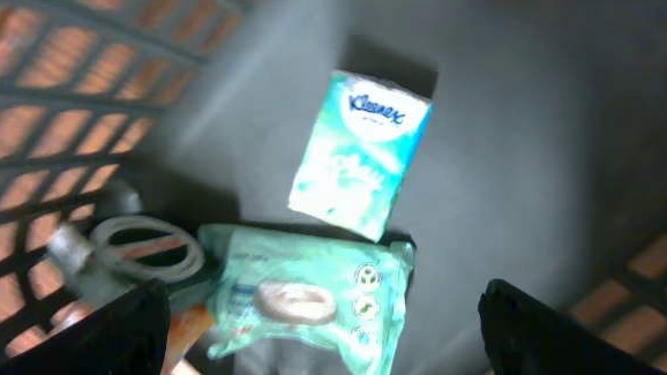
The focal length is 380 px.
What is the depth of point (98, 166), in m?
0.202
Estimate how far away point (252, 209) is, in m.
0.230
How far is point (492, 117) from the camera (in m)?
0.203
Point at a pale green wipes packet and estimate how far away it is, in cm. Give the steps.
Position in the image: (312, 290)
Edge pixels: (216, 292), (404, 311)
Apparent size = √((404 − 216)² + (311 − 292)²) = 189 px
Physical size ≈ 10.5 cm
Distance from the camera = focal length × physical size ÷ apparent size = 380 × 10.5 ÷ 189 = 21.1 cm
